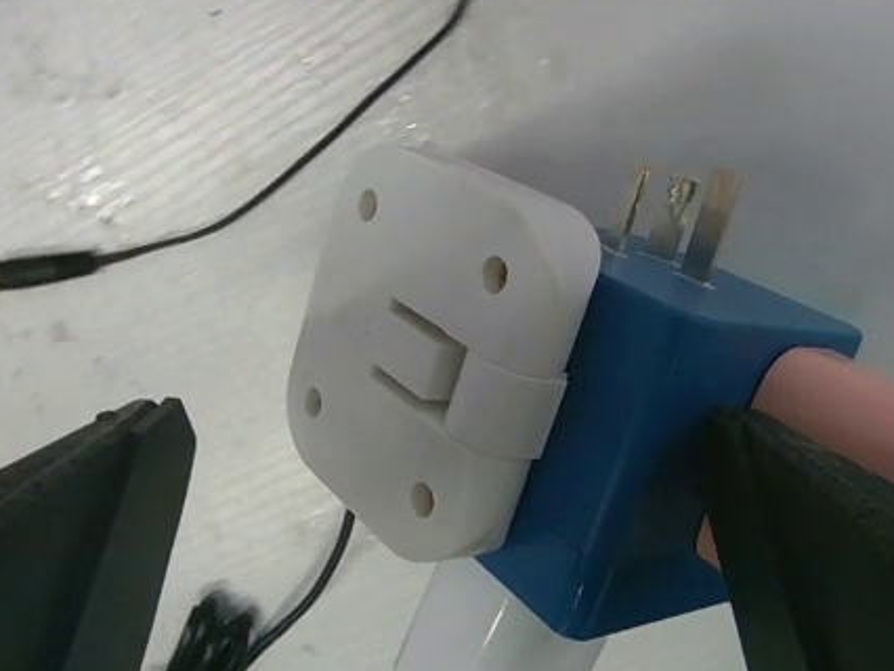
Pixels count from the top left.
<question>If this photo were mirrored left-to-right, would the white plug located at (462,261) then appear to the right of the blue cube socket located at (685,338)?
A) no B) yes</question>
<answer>B) yes</answer>
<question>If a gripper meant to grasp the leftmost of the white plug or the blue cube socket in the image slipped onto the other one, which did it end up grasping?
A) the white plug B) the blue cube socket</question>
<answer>B) the blue cube socket</answer>
